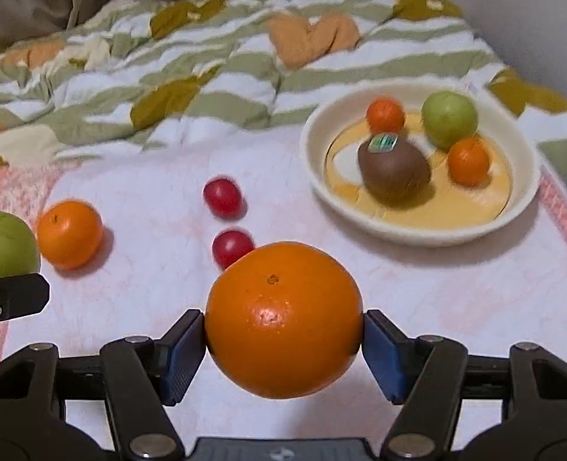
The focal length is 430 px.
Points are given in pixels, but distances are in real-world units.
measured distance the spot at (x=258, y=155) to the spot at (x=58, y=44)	986 millimetres
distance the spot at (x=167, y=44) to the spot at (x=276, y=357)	1045 millimetres
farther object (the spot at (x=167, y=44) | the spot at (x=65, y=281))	The spot at (x=167, y=44)
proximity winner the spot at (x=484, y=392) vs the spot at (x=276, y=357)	The spot at (x=484, y=392)
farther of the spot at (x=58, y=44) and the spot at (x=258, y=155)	The spot at (x=58, y=44)
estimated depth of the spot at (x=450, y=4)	1048 millimetres
